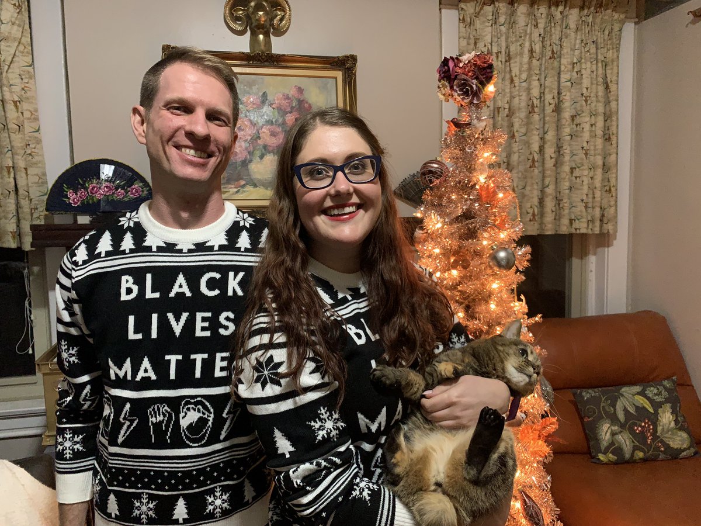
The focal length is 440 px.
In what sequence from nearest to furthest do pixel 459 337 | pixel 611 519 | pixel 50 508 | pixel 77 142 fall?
pixel 459 337 < pixel 50 508 < pixel 611 519 < pixel 77 142

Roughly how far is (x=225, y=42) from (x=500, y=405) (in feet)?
7.48

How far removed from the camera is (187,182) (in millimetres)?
1036

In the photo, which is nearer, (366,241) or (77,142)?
(366,241)

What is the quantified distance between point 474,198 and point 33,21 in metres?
2.32

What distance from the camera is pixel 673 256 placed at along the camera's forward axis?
270 centimetres

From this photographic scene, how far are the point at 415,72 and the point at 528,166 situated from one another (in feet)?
2.90

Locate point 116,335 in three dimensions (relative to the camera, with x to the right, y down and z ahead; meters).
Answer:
(-0.53, 0.16, 1.00)

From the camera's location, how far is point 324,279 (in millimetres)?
1021

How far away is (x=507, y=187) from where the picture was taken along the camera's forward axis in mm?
1951

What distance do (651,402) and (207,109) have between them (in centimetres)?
261

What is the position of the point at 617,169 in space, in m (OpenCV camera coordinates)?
(1.72, -0.61, 2.87)

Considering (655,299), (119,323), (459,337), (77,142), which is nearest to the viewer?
(119,323)

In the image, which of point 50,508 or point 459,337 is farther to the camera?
point 50,508

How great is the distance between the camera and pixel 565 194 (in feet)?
9.00

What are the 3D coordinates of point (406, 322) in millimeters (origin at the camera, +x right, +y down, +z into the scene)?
(132, 140, 1049)

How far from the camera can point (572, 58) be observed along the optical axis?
2.67m

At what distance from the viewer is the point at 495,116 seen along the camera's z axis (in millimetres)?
2635

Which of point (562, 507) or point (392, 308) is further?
point (562, 507)

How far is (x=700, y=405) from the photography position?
2.54 m

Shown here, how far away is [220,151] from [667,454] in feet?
8.57

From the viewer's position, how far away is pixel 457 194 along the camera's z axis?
196 centimetres

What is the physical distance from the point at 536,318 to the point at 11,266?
9.03ft
